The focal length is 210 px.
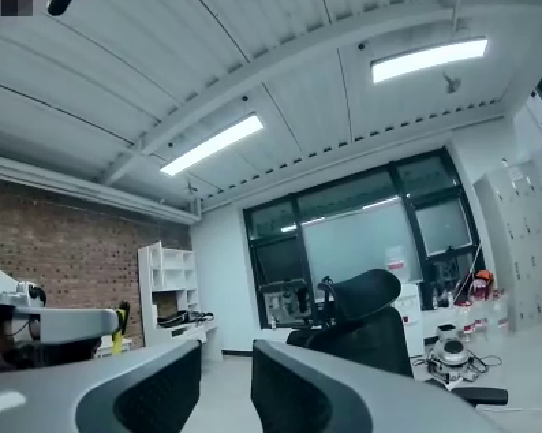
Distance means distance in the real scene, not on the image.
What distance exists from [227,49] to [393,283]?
1816 millimetres

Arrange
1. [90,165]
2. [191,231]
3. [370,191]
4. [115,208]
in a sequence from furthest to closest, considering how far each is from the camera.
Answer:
[191,231] → [370,191] → [115,208] → [90,165]

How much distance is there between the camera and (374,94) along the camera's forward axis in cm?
212.8

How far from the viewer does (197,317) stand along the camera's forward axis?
8.403 feet

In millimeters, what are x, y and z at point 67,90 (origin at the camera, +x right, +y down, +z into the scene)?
(-1588, -1131, 1062)

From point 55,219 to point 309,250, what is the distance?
3.556 m

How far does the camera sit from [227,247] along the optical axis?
11.452 ft

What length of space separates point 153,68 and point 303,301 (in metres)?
3.413

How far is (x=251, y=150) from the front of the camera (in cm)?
271.8

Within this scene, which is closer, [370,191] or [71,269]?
[71,269]

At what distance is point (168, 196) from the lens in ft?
10.741

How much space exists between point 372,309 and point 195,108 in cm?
187.5

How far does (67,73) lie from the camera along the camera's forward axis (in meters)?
0.943

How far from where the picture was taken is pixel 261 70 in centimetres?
143.9

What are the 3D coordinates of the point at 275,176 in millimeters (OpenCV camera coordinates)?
(74, -634, 3336)

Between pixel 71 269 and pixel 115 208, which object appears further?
pixel 115 208

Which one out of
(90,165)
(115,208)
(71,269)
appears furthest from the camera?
(115,208)

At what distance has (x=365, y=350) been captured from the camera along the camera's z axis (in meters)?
0.631

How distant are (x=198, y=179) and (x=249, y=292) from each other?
1982mm

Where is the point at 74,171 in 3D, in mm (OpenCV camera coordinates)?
(-2510, -683, 1924)

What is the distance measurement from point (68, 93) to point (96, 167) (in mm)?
1195

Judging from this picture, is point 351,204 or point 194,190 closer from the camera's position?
point 194,190

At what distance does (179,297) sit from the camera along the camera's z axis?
9.725 feet
